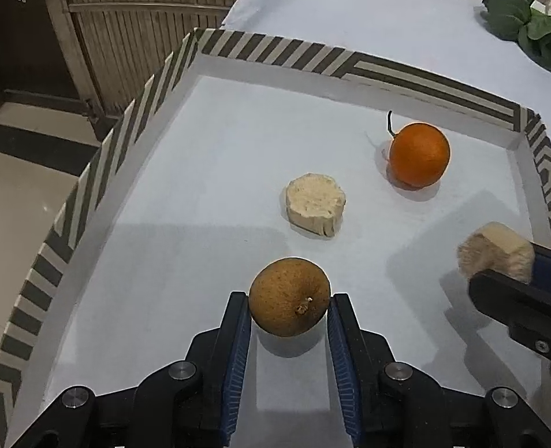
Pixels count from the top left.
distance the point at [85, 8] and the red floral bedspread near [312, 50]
Not found
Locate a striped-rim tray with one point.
[430, 83]
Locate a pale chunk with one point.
[315, 204]
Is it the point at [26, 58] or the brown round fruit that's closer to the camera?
The brown round fruit
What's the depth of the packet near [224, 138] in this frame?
Can't see any packet
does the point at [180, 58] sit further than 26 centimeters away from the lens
No
